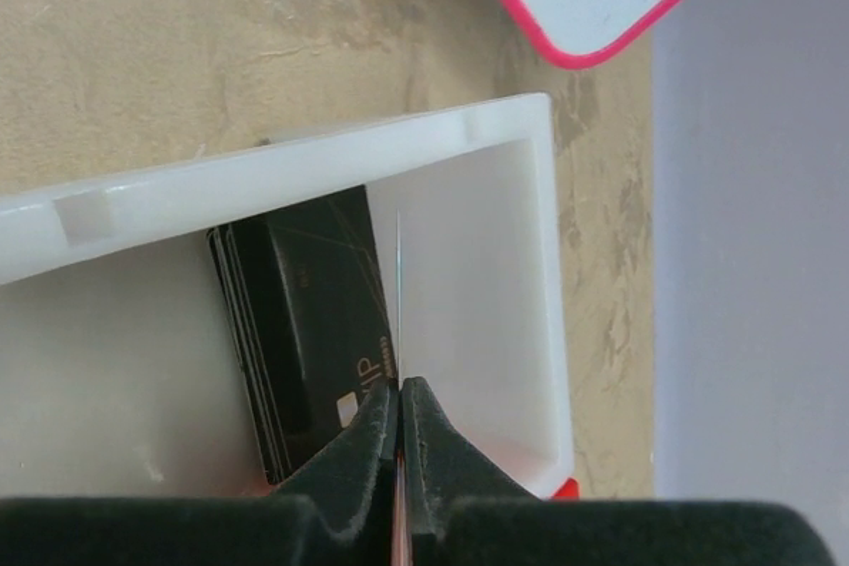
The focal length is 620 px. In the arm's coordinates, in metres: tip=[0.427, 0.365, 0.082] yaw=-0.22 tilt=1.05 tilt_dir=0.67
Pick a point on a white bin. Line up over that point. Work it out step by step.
White bin: pixel (14, 355)
Going straight down, the gripper lands at: (262, 355)
Gap right in the picture ~ -0.063 m
Gap up in the picture ~ 0.008 m
Picture right, in the arm's axes = (cos(yaw), sin(yaw)) = (cos(-0.22), sin(-0.22)) = (0.976, -0.218)
Picture up, in the arm's axes = (-sin(yaw), cos(yaw)) = (0.218, 0.976)
Move = gap right * picture right + gap up * picture up = -0.063 * (0.976, -0.218) + 0.008 * (0.218, 0.976) = (-0.060, 0.022) m
Target = tip + move = (0.427, 0.365) + (-0.060, 0.022) = (0.367, 0.387) m
Distance to move = sqrt((-0.060)**2 + 0.022**2) = 0.064 m
Lined up before the move (within 0.02 m)? 0.064 >= 0.02, so no
